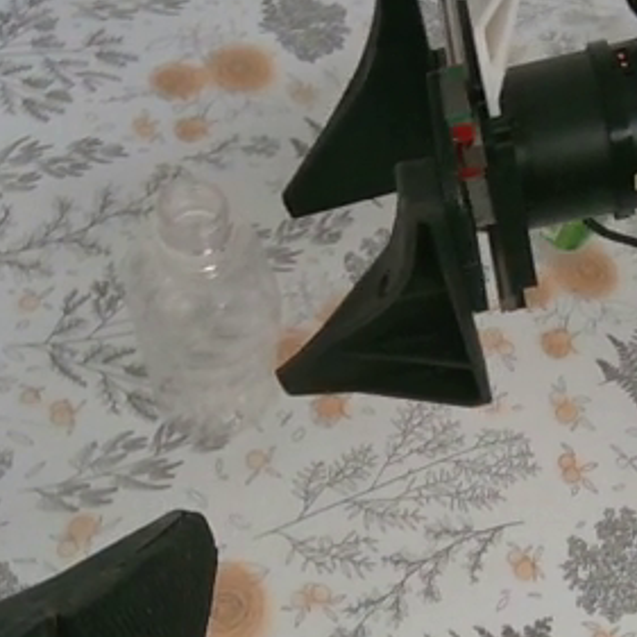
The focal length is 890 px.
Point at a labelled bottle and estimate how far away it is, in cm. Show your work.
Location: (198, 279)
Endpoints: (133, 328), (276, 292)
Span in pixels = sqrt((276 - 133)**2 + (328 - 292)**2) = 147 px
Physical span ~ 6.1 cm
Depth = focal length * physical span / span in pixels = 890 * 6.1 / 147 = 36.9 cm
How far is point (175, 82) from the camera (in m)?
0.546
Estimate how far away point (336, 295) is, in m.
0.508
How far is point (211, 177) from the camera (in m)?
0.524
